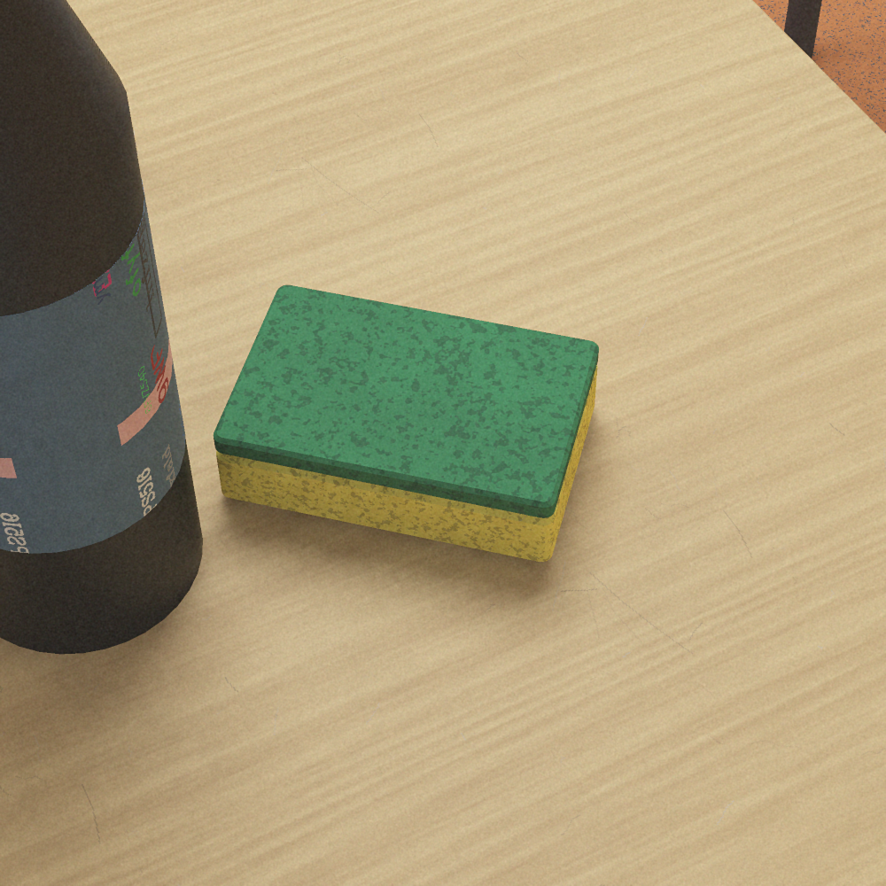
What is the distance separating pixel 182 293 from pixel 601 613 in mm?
154

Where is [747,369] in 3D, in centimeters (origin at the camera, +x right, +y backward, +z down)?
(8.1, -51.8, -1.9)

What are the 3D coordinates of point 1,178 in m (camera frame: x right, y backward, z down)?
(-0.080, -0.353, -0.048)

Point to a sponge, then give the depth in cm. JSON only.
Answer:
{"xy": [409, 422], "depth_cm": 47.5}

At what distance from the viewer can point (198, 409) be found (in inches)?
20.11

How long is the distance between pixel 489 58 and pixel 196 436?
0.562 ft

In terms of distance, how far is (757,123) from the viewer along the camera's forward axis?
0.582 metres

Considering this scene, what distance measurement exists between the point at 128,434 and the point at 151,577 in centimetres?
5.0

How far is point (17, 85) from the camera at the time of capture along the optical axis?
1.140 ft

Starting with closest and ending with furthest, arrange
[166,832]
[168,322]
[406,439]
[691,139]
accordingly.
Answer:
[166,832] → [406,439] → [168,322] → [691,139]

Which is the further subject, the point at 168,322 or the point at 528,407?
the point at 168,322

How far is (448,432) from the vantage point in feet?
1.552

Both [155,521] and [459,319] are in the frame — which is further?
[459,319]

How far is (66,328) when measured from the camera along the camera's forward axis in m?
0.383

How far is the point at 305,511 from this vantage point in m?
0.485

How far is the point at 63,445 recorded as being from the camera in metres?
0.406

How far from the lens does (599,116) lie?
584 millimetres
